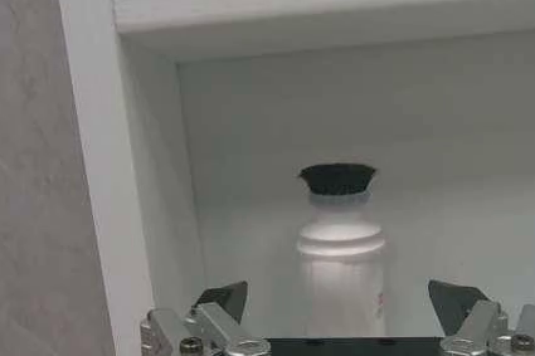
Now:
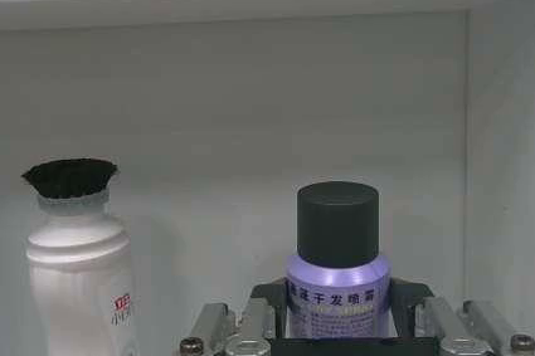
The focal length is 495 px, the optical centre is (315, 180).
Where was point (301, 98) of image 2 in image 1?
[510, 108]
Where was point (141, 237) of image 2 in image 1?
hidden
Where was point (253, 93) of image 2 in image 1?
[466, 105]
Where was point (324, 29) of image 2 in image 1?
[532, 42]
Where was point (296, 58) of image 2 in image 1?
[506, 70]
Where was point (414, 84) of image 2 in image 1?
out of view
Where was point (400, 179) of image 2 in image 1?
out of view
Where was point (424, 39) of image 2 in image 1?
out of view
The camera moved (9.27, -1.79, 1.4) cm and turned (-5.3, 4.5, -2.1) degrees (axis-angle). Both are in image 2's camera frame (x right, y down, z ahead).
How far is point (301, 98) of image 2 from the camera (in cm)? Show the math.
Match in image 1: (510, 108)
Lens distortion: small
Without the rotation = (510, 108) rotated by (5.3, -4.5, 2.1) degrees = (473, 70)
Parallax in x = 473 - 301 = 172 px
Pixels from centre = 473 - 315 = 158 px
Depth = (focal length * move right - pixels from centre * move ahead) / parallax = (495 * 9.27 - 158 * 1.4) / 172 = (4588.65 - 221.2) / 172 = 4367.45 / 172 = 25.4 cm
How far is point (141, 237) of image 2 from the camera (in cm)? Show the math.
Match in image 1: hidden, so can't triangulate
Depth: about 25.9 cm
